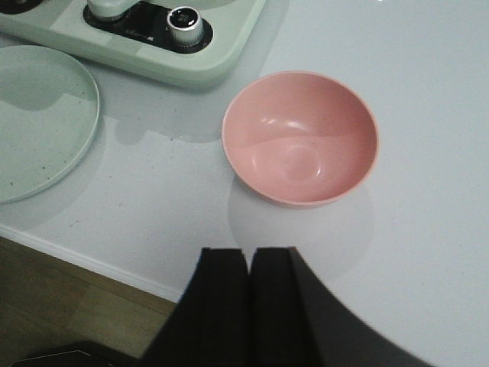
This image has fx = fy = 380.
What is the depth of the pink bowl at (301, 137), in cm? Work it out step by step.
Actual span ≈ 12.3 cm
Opposite edges: (250, 187), (348, 89)
Span in pixels = √((348 - 250)² + (187 - 89)²) = 139 px
Depth = focal length × actual span / span in pixels = 380 × 12.3 / 139 = 33.6 cm
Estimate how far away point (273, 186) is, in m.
0.350
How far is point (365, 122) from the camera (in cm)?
33.4
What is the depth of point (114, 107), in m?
0.401
